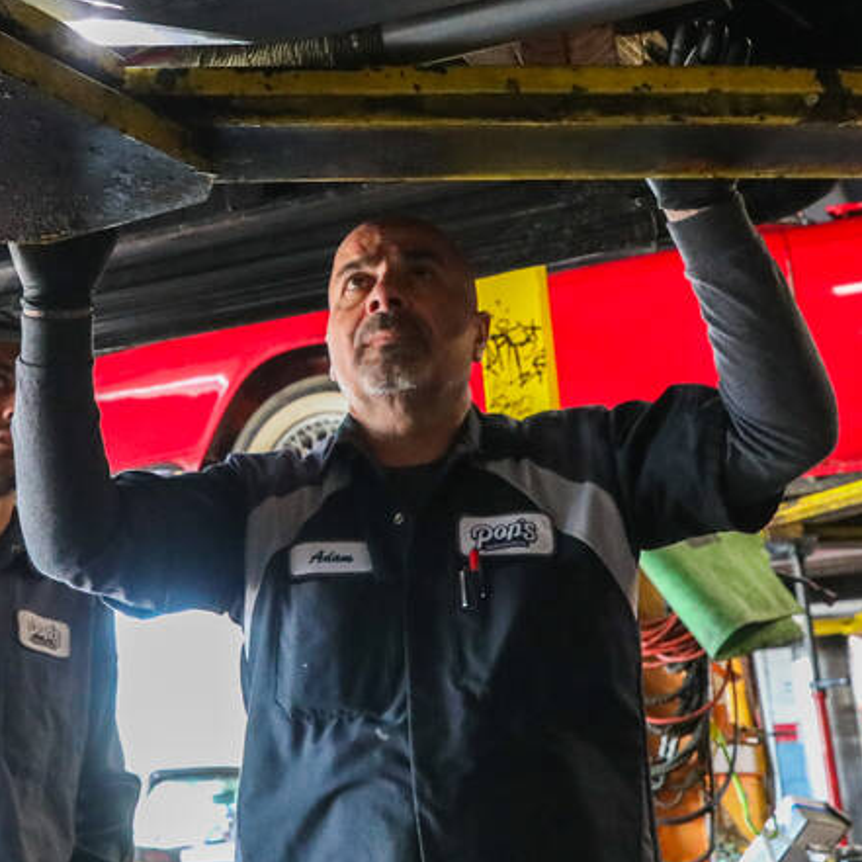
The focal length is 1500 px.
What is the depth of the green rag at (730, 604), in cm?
221.7
